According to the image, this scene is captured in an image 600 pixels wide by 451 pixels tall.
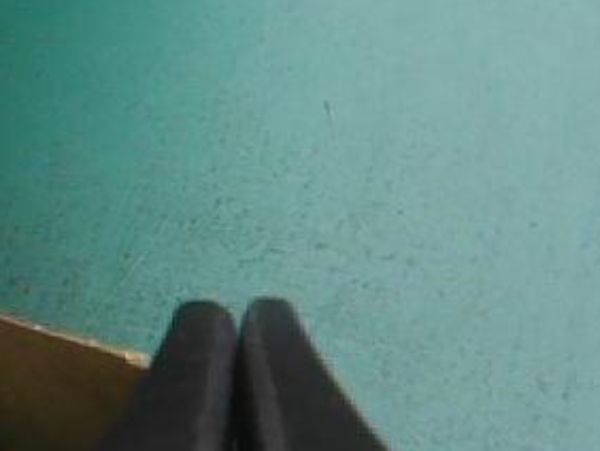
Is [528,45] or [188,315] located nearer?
[188,315]

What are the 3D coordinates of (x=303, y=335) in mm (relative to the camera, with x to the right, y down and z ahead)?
(0, 11, 109)

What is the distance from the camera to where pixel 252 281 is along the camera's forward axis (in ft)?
1.536

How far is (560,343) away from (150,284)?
0.578ft

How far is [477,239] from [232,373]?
382 millimetres

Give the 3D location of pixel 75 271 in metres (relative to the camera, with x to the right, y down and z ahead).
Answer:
(-0.100, 0.021, 0.469)

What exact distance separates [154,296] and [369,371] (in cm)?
9.7

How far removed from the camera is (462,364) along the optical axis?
0.458 meters

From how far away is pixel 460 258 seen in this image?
473 millimetres

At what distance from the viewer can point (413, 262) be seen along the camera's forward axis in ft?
1.548

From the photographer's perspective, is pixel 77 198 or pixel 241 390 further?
pixel 77 198

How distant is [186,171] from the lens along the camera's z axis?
0.485m

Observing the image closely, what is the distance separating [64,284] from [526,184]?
21.2 centimetres

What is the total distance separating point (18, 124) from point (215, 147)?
9.6 cm

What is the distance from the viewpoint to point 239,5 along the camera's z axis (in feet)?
1.692

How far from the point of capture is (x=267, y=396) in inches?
3.85

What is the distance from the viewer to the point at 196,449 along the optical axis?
3.50 inches

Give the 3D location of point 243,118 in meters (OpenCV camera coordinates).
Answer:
(-0.026, -0.051, 0.495)

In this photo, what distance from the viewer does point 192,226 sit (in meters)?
0.476

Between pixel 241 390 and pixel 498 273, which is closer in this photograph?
pixel 241 390

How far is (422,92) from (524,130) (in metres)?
0.049
